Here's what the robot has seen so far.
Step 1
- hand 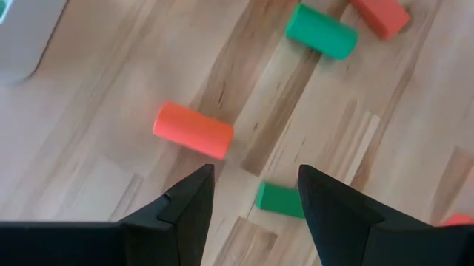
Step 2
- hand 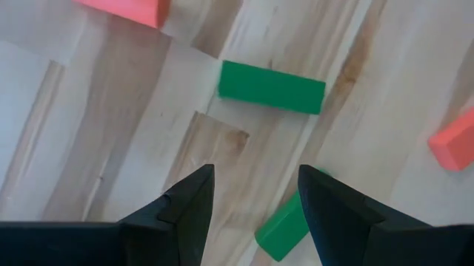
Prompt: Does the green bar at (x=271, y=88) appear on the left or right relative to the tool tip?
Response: I'd say right.

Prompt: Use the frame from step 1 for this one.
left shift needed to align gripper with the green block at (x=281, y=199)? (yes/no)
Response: no

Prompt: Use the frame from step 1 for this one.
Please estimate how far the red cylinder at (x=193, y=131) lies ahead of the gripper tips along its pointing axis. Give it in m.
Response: The red cylinder at (x=193, y=131): 0.09 m.

